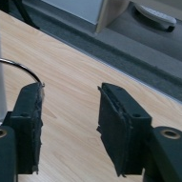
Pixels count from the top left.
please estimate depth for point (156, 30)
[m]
1.841 m
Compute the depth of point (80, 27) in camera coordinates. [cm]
165.0 cm
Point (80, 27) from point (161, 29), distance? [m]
0.712 m
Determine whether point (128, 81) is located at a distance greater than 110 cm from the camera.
No
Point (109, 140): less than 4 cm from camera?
No
